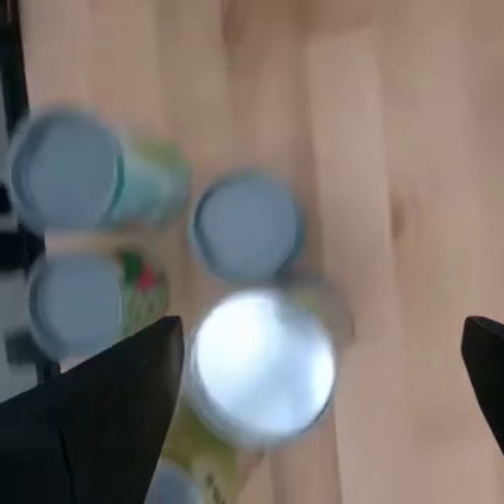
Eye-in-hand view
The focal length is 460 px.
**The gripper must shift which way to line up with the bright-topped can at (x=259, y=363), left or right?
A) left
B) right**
A)

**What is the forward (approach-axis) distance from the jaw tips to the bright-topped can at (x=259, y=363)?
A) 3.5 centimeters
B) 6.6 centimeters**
B)

